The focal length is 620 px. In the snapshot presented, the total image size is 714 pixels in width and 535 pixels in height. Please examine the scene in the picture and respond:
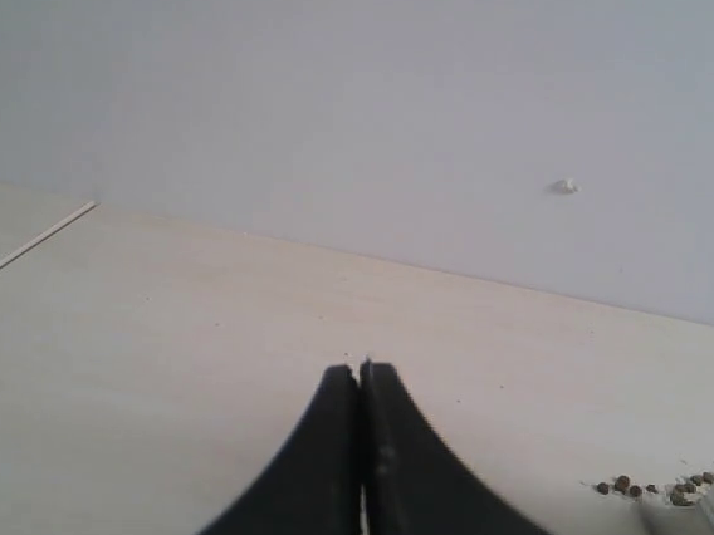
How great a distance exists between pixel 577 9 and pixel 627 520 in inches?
16.13

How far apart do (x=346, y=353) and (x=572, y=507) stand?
0.208 metres

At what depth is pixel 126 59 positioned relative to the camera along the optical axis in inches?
24.58

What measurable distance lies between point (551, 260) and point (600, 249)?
51 mm

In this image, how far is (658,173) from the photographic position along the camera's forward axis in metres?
0.614

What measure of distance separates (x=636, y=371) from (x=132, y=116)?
0.565 m

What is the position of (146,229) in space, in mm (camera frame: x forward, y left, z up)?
(694, 237, 43)

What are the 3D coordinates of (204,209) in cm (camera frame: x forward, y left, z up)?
(71.1, 17.6, 6.8)

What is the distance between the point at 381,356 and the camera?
0.536m

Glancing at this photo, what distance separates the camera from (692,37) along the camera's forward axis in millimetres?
539

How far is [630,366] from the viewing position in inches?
23.02

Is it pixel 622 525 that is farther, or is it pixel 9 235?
pixel 9 235

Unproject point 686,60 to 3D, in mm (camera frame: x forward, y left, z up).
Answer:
(551, -293, 184)

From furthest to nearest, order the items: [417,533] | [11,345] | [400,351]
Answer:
[400,351] → [11,345] → [417,533]

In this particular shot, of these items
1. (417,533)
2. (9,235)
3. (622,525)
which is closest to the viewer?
(417,533)

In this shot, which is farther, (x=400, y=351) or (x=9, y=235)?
(x=9, y=235)

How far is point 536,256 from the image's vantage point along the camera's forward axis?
68.6 cm

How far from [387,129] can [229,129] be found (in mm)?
169

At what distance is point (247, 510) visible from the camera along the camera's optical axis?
0.073 m

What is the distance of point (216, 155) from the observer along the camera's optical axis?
0.671m

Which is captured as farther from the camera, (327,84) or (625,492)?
(327,84)

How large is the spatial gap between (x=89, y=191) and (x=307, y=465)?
0.716 meters

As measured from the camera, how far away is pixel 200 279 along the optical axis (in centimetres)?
61.0
